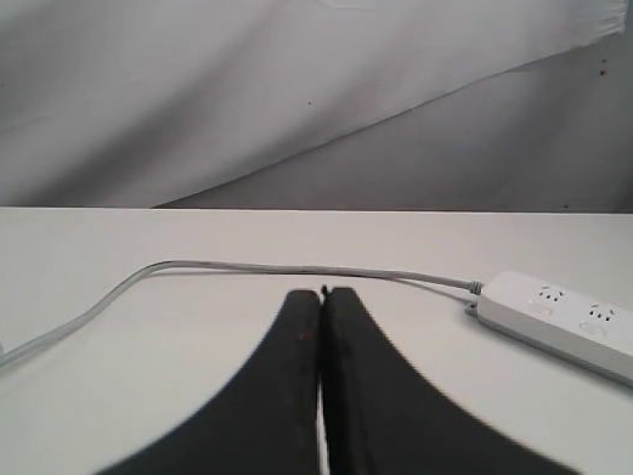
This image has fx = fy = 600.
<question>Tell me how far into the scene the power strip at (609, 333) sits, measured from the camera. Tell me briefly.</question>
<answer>50.3 centimetres, roughly.</answer>
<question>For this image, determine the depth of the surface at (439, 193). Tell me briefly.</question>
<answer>It's 107.5 centimetres away.</answer>
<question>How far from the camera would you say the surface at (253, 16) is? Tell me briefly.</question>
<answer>About 86.6 centimetres.</answer>
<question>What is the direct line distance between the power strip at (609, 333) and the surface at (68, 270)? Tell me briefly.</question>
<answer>They're about 47.6 centimetres apart.</answer>
